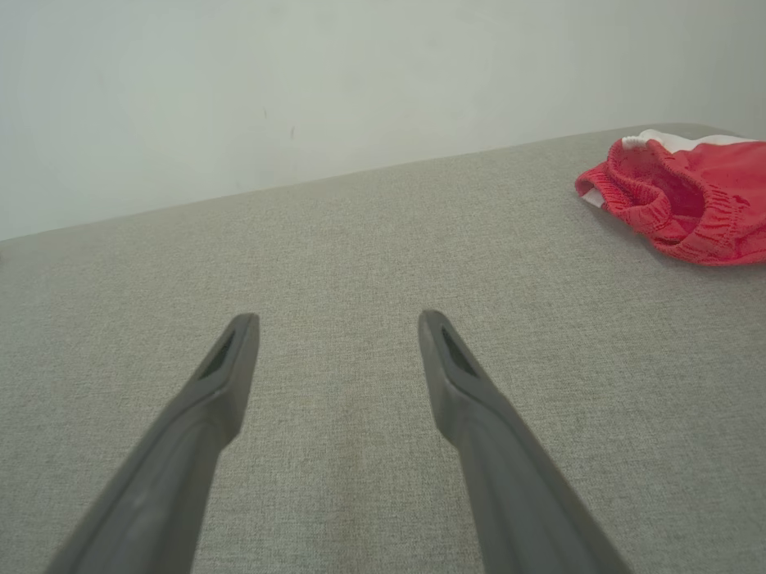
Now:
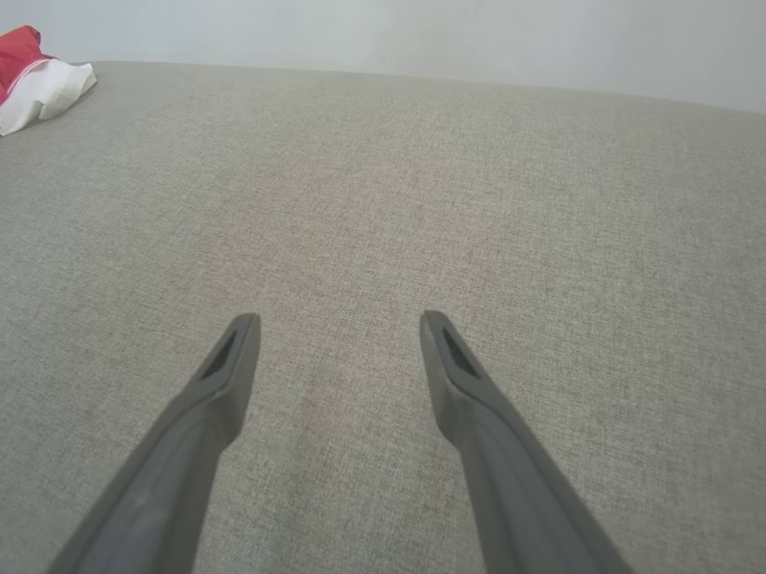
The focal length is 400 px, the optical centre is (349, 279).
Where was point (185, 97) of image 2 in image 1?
[78, 247]
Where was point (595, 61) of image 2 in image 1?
[383, 147]
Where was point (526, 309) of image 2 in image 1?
[324, 300]
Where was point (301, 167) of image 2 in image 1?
[175, 267]
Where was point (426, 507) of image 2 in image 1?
[280, 419]
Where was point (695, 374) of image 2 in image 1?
[417, 300]
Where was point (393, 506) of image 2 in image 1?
[262, 427]
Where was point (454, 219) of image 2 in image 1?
[278, 267]
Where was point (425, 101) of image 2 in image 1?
[257, 204]
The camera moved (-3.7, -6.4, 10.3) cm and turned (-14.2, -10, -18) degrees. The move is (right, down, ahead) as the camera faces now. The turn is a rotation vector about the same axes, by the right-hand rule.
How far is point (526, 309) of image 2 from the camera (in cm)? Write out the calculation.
In image 1: (324, 300)
Lens distortion: small
With the camera's turn undone = (324, 300) rotated by (14.2, 10, 18) degrees = (404, 203)
Parallax in x = 404 - 526 = -122 px
Pixels from centre = 404 - 349 = 55 px
Depth = (focal length × move right - pixels from centre × move ahead) / parallax = (400 × (-3.7) - 55 × 10.3) / (-122) = (-1480 - 566.5) / (-122) = -2046.5 / (-122) = 16.8 cm
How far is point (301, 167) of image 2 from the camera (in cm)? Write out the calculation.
In image 1: (175, 267)
Lens distortion: small
With the camera's turn undone = (175, 267) rotated by (14.2, 10, 18) degrees = (273, 127)
Parallax in y = 127 - 167 = -40 px
Pixels from centre = 127 - 279 = -152 px
Depth = (focal length × move down - pixels from centre × move ahead) / parallax = (400 × (-6.4) - (-152) × 10.3) / (-40) = (-2560 - (-1565.6)) / (-40) = -994.4 / (-40) = 24.9 cm
